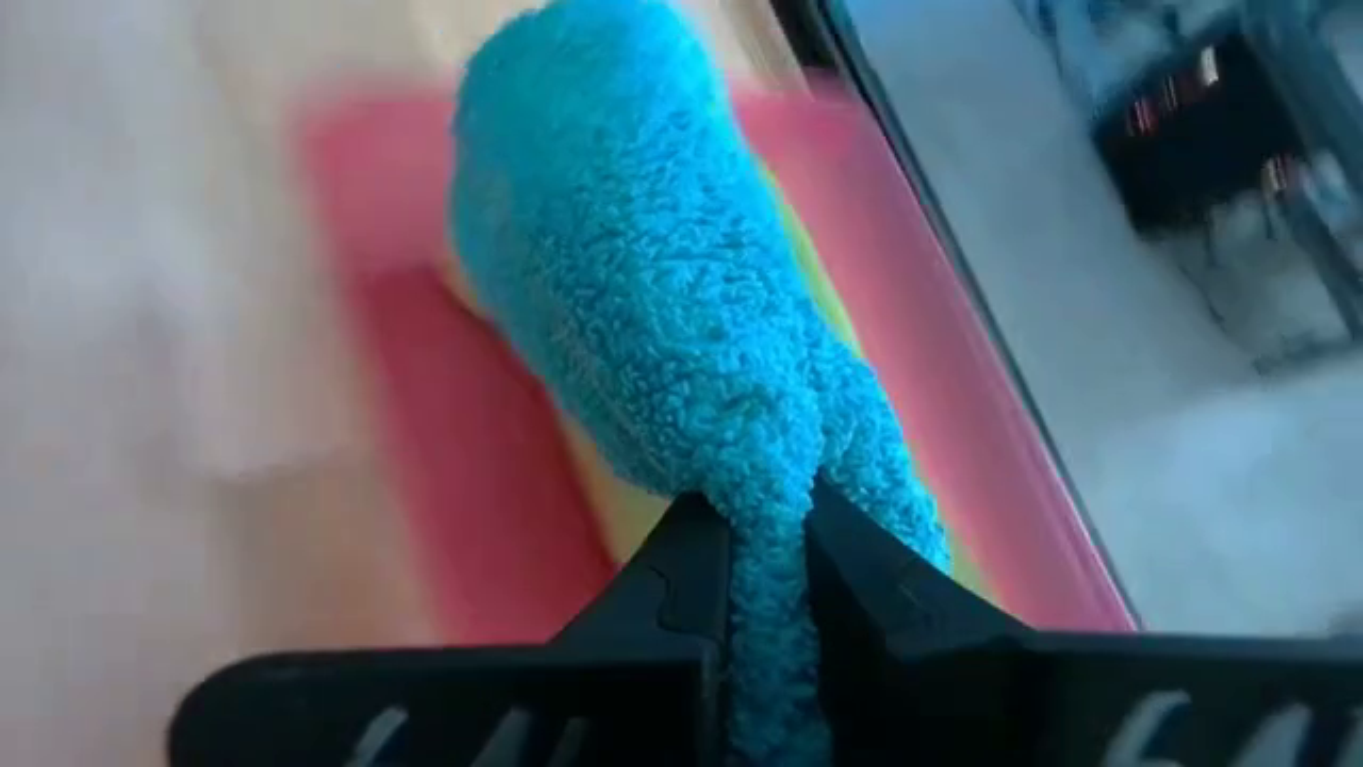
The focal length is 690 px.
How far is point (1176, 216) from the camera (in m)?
2.127
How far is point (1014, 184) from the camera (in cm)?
204.7
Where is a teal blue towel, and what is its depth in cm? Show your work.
Pixel: (622, 243)
Edge pixels: (590, 431), (819, 314)
Size in the image = √((819 − 590)² + (431 − 314)²) = 257 px
Actual size ≈ 4.0 cm
Depth = focal length × actual size / size in the image = 690 × 4.0 / 257 = 10.7 cm
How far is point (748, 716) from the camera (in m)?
0.078
